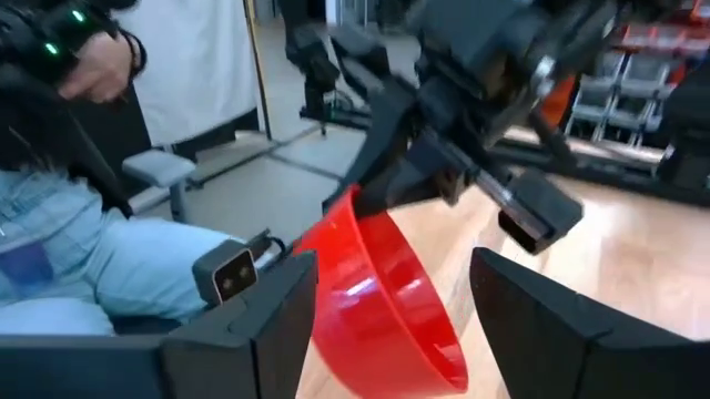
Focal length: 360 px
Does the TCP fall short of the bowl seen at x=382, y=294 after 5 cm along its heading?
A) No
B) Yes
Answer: A
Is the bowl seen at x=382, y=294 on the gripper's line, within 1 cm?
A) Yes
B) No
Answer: B
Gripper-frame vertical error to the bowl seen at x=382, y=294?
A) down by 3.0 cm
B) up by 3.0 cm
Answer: A
